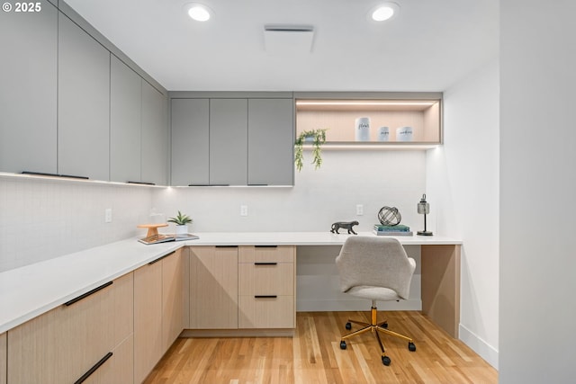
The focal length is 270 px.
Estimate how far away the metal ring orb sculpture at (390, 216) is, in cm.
296.9
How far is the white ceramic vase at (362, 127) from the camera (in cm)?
281.2
